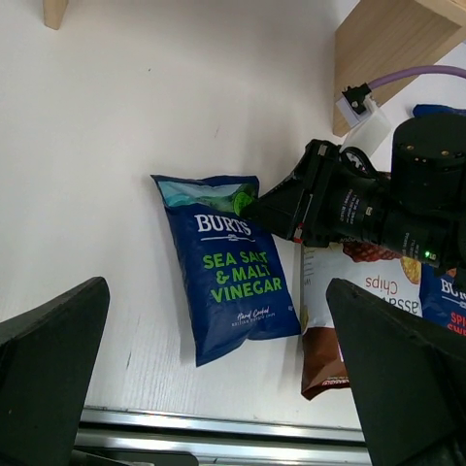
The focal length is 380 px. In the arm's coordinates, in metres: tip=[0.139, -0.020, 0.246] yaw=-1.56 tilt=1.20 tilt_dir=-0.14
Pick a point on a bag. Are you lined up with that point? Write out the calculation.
Bag: pixel (231, 269)
Spot straight below the gripper: (132, 326)
Offset right in the picture ~ 0.088 m
Offset up in the picture ~ 0.056 m
Picture right, in the arm's axes = (cos(yaw), sin(yaw)) = (cos(-1.56), sin(-1.56)) = (0.011, -1.000)
Picture up, in the arm's axes = (-sin(yaw), cos(yaw)) = (1.000, 0.011)
Move = offset right * picture right + offset up * picture up = 0.088 * (0.011, -1.000) + 0.056 * (1.000, 0.011) = (0.057, -0.087) m
Target = tip + move = (0.139, -0.020) + (0.057, -0.087) = (0.196, -0.107) m
Distance to move = sqrt(0.057**2 + (-0.087)**2) = 0.104 m
Lined up (within 0.02 m)? 0.104 >= 0.02, so no
